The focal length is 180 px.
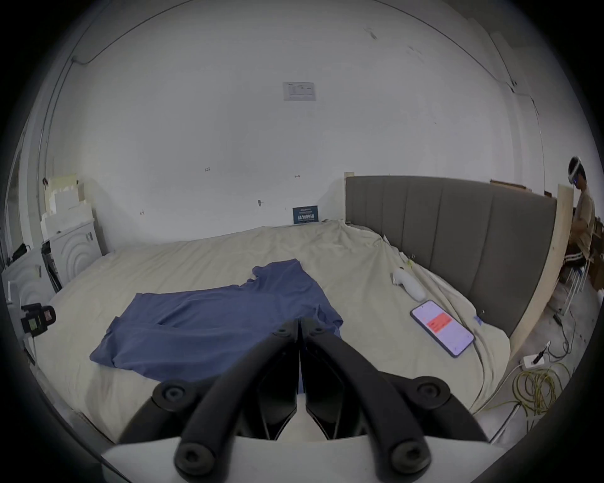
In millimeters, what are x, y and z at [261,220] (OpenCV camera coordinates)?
(-282, -151, 1209)

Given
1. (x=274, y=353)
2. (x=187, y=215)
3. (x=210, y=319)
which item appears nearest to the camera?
(x=274, y=353)

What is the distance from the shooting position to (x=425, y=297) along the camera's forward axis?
375 mm

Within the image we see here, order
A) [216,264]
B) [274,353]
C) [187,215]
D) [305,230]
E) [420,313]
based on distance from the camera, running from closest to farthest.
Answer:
[274,353]
[420,313]
[216,264]
[305,230]
[187,215]

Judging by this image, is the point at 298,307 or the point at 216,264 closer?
the point at 298,307

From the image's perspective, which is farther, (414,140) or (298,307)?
(414,140)

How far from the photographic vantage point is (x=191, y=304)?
1.437 ft

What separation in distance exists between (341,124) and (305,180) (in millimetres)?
497

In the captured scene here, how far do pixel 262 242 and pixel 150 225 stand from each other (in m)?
1.006

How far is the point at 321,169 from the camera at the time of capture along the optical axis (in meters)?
1.161

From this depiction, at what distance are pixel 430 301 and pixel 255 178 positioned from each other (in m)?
1.137

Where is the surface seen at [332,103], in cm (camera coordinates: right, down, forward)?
(21.6, -98.0, 100.9)

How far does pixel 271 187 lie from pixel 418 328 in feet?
3.636

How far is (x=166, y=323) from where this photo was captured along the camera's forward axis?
0.354 metres

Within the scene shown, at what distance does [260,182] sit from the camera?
44.46 inches

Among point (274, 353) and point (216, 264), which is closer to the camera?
point (274, 353)

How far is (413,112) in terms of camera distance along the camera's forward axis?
3.528 ft

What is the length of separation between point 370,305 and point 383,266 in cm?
19.1

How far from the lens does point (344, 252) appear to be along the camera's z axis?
2.241ft

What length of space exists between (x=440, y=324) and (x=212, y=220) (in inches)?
51.78

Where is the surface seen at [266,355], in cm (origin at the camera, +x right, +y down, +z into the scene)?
(-1.5, 4.9, 6.6)

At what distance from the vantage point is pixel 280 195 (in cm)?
117.7

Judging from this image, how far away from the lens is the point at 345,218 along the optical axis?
3.866 ft
